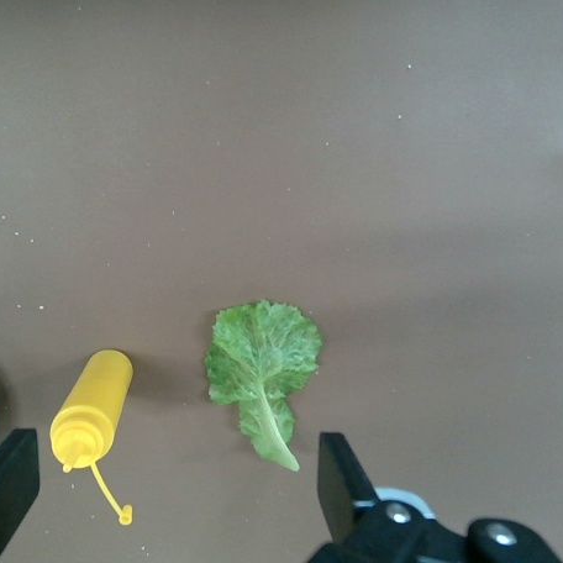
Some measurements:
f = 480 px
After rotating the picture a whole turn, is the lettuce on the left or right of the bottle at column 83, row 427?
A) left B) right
B) right
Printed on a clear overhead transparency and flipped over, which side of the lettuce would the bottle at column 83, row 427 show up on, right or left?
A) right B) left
A) right
